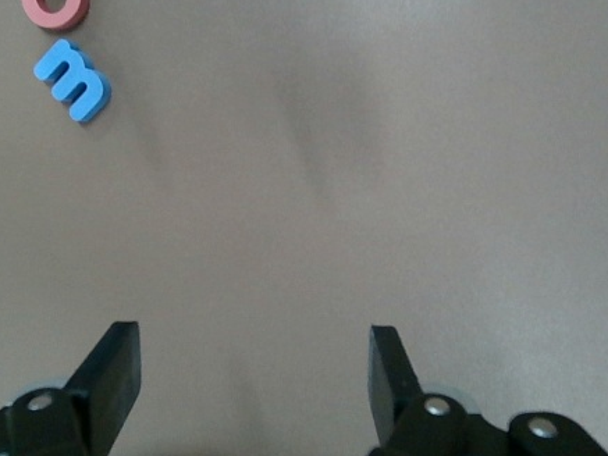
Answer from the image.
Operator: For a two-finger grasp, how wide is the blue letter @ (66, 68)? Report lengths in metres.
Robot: 0.024 m.
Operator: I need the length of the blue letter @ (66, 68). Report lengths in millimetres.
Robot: 38 mm.
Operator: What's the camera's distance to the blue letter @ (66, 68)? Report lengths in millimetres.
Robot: 267 mm.
